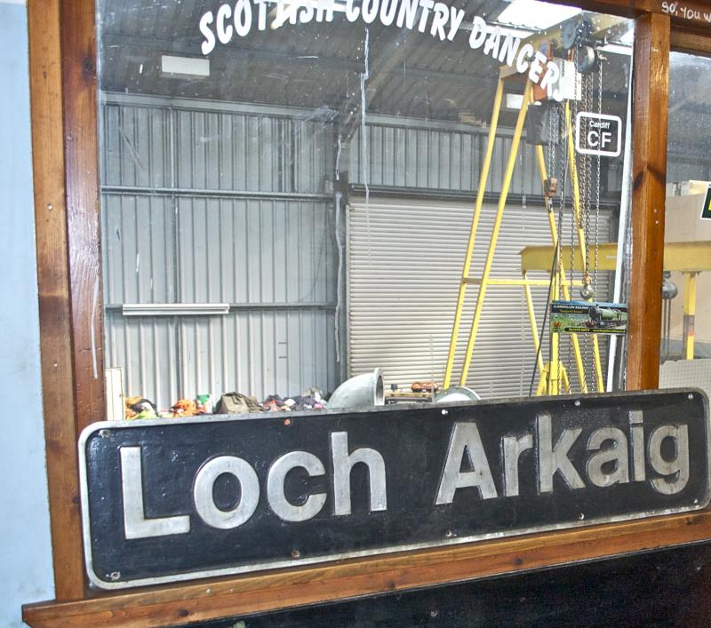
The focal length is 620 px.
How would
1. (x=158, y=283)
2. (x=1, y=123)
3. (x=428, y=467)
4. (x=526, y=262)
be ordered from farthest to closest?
(x=526, y=262) → (x=158, y=283) → (x=428, y=467) → (x=1, y=123)

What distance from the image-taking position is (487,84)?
1696mm

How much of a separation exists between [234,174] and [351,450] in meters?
0.87

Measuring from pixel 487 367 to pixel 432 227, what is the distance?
57 centimetres

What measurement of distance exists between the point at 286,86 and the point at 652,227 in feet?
3.27

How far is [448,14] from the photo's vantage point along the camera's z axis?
4.82 feet

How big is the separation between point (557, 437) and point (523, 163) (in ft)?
2.75

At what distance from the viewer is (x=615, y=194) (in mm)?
1544

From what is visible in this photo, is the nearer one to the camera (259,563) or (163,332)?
(259,563)

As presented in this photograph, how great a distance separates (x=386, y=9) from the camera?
1.43 metres

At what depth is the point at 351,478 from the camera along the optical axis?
1210 millimetres

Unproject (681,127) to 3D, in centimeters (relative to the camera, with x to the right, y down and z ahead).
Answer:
(87, -50, 164)

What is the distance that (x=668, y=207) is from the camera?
64.5 inches

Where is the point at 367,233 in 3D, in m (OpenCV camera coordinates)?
(0.04, -0.26, 1.98)

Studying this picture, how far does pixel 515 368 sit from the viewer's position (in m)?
1.72

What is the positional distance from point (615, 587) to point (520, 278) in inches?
36.3

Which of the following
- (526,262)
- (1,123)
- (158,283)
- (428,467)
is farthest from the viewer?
(526,262)

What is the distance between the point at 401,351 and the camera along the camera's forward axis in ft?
5.68

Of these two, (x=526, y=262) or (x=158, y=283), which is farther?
(x=526, y=262)

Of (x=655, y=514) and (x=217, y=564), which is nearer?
(x=217, y=564)

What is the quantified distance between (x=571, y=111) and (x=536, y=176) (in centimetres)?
24

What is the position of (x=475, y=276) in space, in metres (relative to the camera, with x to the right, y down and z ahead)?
(0.38, -0.12, 1.94)

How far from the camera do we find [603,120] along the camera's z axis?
1.52 m
